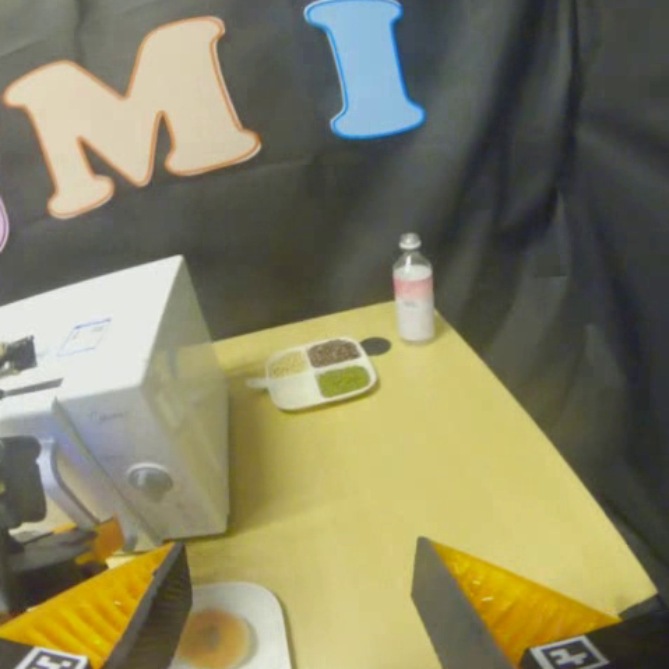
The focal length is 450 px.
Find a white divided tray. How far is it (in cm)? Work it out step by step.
Pixel: (317, 370)
Edges: (265, 386), (371, 362)
Size in the image = sqrt((371 - 265)**2 + (386 - 362)**2) = 109 px
Actual size ~ 16.9 cm
Depth = focal length * actual size / size in the image = 450 * 16.9 / 109 = 69.8 cm
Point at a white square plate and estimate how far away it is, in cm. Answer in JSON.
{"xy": [232, 641], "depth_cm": 34.1}
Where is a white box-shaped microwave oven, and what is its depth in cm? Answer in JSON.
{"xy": [123, 395], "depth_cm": 33.7}
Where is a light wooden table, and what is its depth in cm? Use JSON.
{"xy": [432, 467], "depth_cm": 49.0}
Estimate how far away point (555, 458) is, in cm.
44.0
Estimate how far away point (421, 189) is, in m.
0.70
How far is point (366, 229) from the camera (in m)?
0.74
